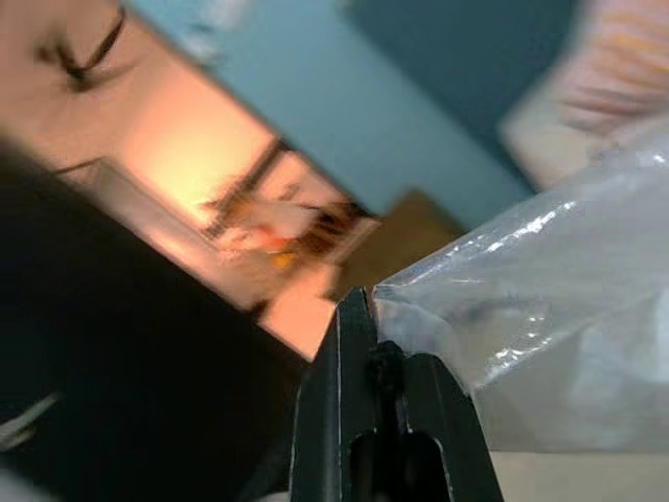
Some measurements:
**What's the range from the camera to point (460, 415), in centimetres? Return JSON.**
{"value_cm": 7.2}

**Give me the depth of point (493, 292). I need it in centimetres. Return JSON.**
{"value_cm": 10.2}

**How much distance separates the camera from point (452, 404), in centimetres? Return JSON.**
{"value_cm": 7.3}

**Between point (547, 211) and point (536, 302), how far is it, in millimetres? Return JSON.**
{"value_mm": 24}

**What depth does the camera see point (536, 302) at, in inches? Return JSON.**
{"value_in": 4.0}

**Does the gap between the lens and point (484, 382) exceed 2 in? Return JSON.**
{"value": true}

